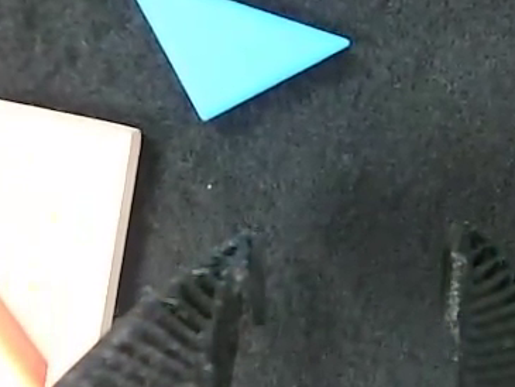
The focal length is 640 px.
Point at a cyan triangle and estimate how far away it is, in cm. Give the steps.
Pixel: (227, 40)
Opposite edges: (199, 115), (236, 2)
Size in the image = sqrt((236 - 199)**2 + (115 - 2)**2) = 119 px
Real size ~ 2.4 cm
Depth = focal length * real size / size in the image = 640 * 2.4 / 119 = 12.9 cm
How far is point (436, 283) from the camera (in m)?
0.146
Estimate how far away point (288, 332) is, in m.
0.147
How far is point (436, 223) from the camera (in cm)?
14.4
